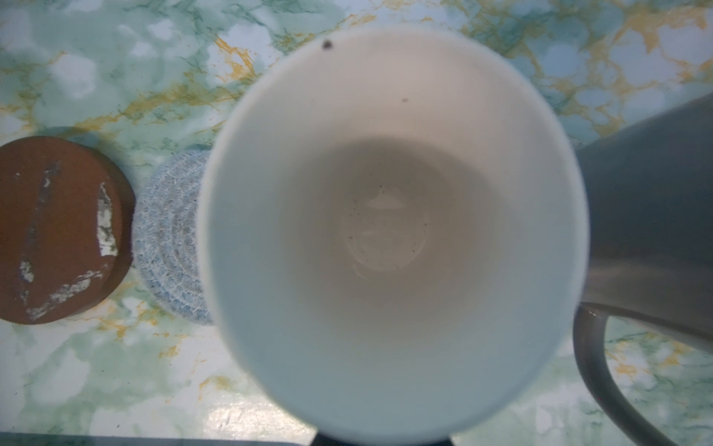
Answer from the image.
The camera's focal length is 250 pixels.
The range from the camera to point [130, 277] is 6 inches.
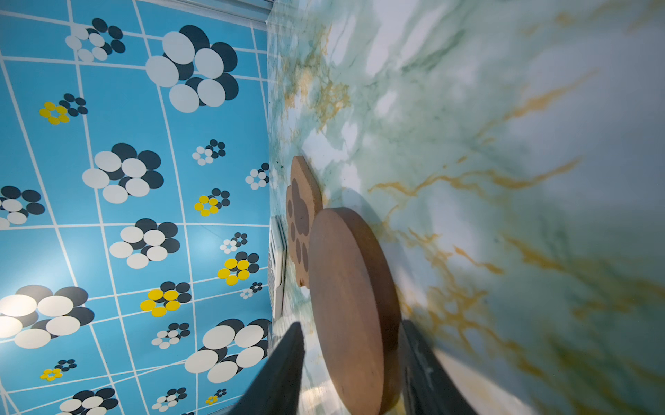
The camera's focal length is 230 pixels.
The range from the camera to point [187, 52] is 17 inches.
